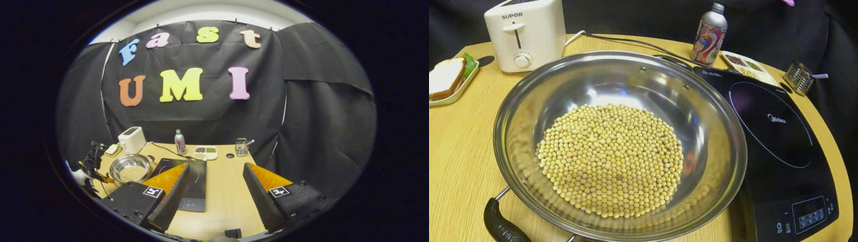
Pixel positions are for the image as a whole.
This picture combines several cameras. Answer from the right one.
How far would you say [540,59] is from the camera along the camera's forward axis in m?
0.329

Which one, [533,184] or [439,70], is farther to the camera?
[439,70]

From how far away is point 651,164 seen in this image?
235mm

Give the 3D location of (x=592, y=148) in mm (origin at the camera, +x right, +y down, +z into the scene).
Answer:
(-58, 35, 232)

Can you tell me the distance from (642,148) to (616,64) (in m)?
0.127

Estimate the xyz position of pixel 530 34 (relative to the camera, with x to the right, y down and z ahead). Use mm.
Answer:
(-170, -174, 287)

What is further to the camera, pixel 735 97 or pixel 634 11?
pixel 634 11

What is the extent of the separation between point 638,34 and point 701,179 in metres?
0.562

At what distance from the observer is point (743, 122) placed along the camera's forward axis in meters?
0.263

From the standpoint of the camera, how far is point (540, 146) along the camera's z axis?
0.215 meters

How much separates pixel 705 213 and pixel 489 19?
0.410 metres

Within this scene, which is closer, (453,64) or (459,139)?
(459,139)

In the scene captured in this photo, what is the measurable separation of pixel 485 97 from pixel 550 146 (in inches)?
7.61

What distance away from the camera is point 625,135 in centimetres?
25.3

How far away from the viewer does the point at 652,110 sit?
28.3 centimetres

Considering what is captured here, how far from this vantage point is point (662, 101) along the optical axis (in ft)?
0.927

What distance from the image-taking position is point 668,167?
0.236 metres

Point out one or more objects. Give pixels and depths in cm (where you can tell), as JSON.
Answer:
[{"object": "sandwich", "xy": [443, 82], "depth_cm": 24.9}, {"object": "cooktop", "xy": [780, 154]}, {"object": "toaster", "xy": [524, 31], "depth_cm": 27.8}, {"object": "counter", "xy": [429, 233], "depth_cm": 10.6}, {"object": "pot", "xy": [620, 144], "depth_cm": 24.3}]
